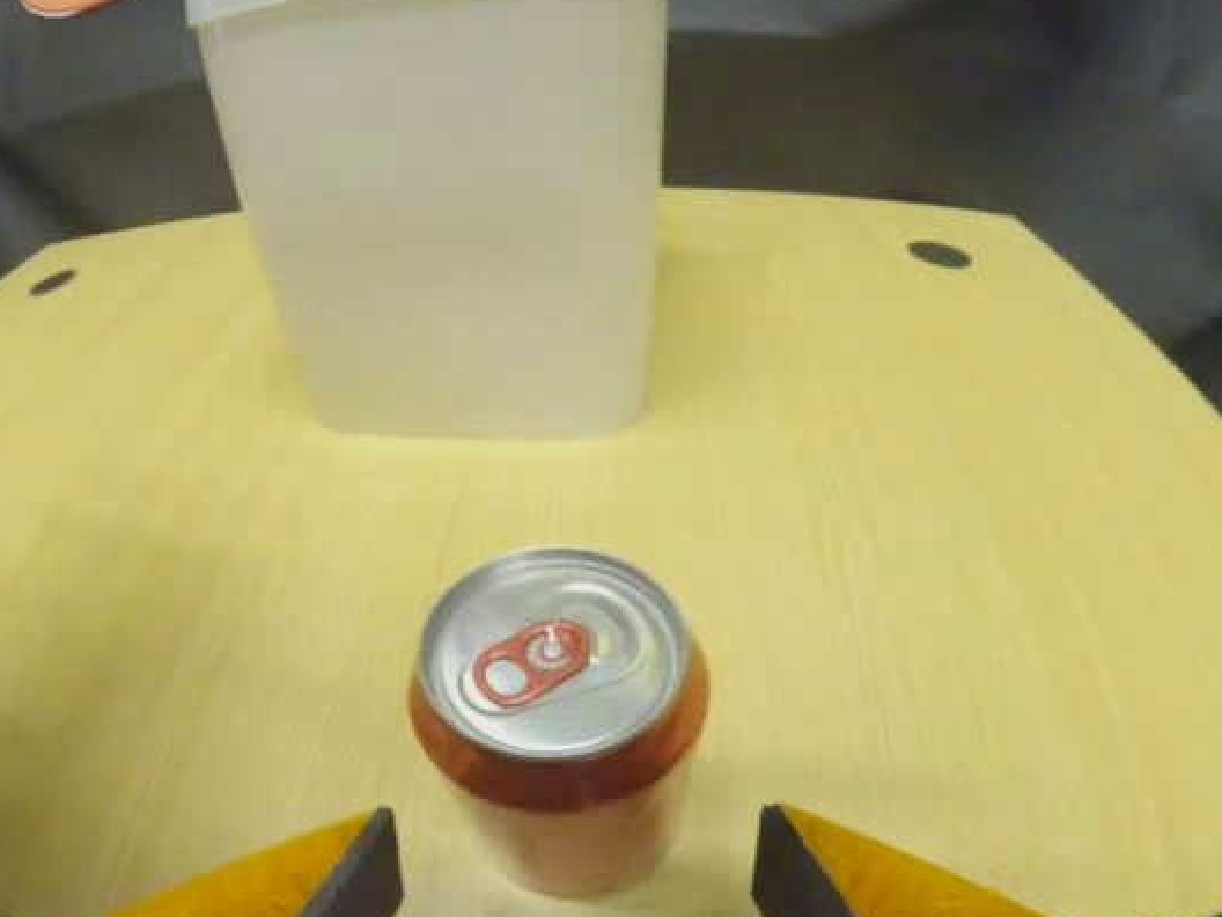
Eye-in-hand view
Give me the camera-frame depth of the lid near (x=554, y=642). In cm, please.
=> 14.5 cm
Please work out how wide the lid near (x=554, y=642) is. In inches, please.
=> 2.1 in
